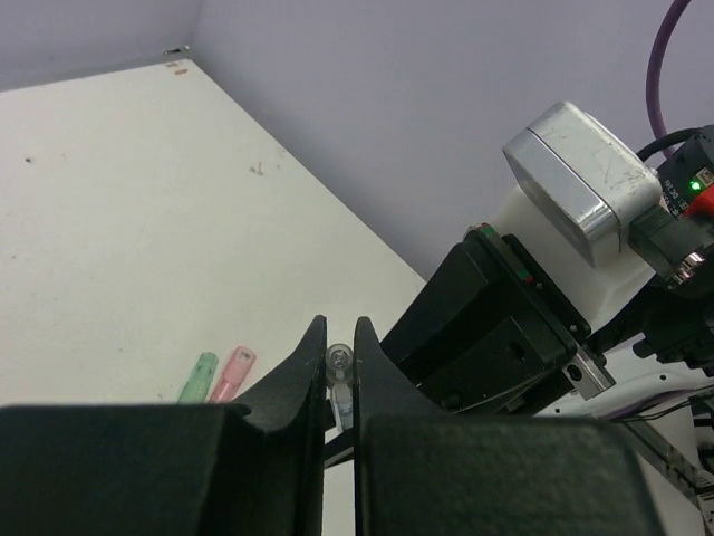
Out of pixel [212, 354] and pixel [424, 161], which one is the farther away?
Pixel [424, 161].
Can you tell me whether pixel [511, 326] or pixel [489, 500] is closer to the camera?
Pixel [489, 500].
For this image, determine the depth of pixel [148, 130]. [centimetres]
About 64.8 cm.
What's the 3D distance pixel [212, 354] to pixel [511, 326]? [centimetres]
About 42.3 cm.
